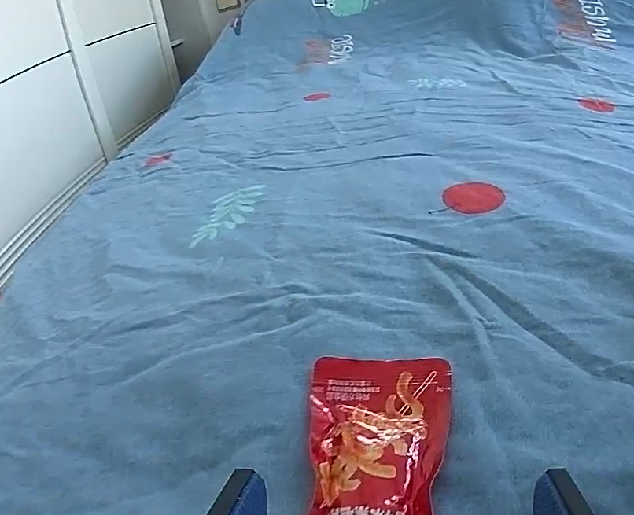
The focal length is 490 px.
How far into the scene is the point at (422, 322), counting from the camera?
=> The camera is 0.236 metres from the point at (422, 322).
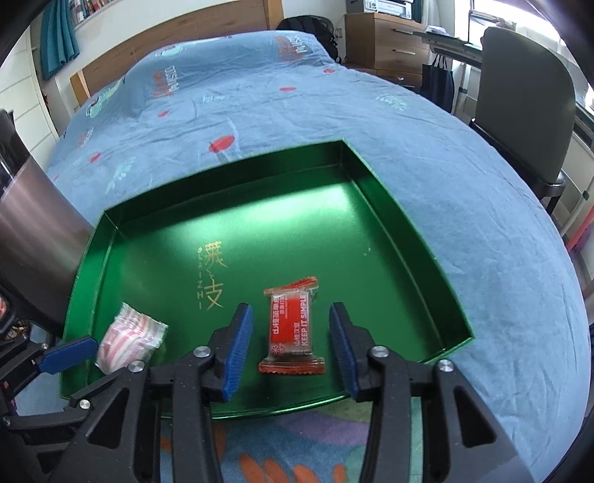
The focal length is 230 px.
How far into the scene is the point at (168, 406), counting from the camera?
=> The camera is 0.110 metres from the point at (168, 406).
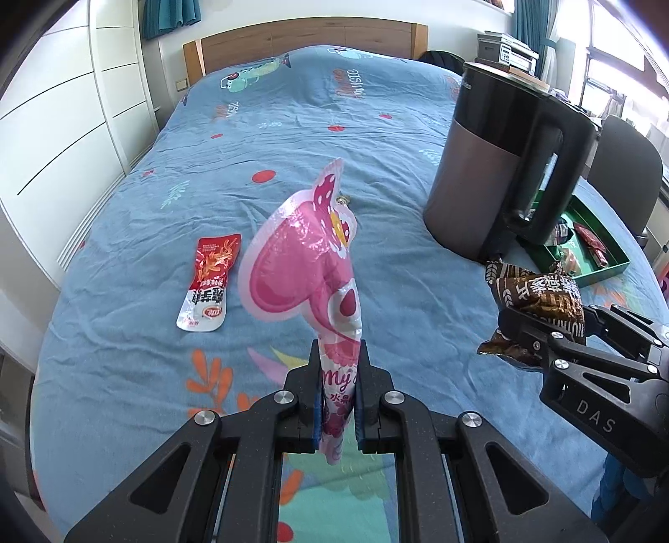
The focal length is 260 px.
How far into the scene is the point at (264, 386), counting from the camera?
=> The camera is 0.209 metres from the point at (264, 386).
